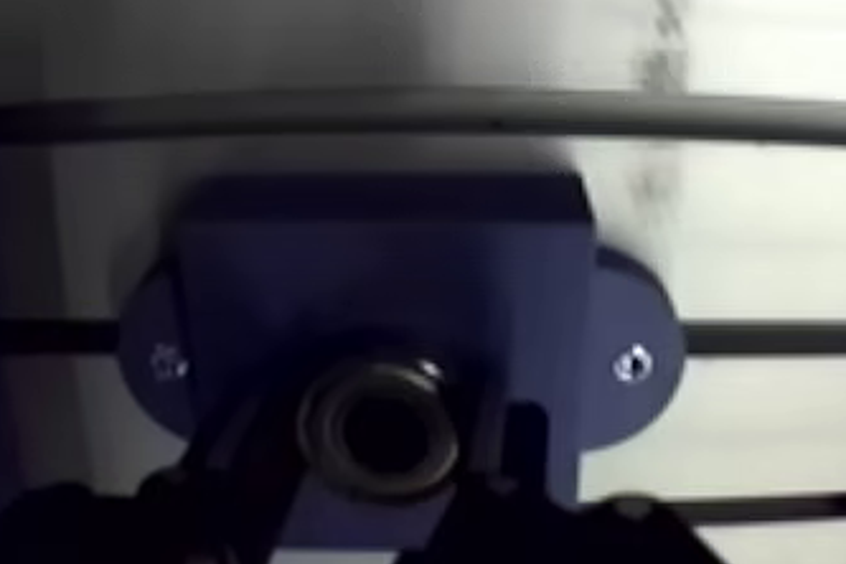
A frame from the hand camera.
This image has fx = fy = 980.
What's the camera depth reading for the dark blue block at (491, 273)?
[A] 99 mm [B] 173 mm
B
